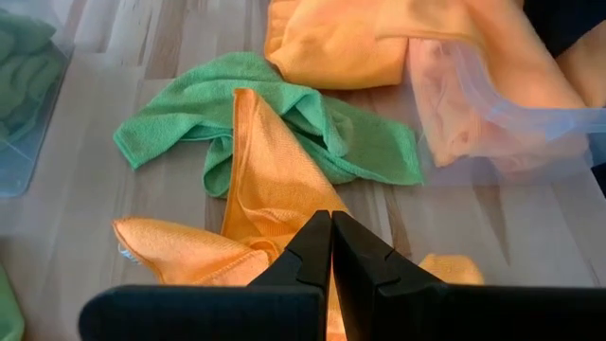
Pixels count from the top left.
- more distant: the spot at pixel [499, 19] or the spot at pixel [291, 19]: the spot at pixel [291, 19]
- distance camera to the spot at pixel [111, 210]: 29.2cm
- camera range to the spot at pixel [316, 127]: 28.8cm
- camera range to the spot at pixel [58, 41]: 36.4cm
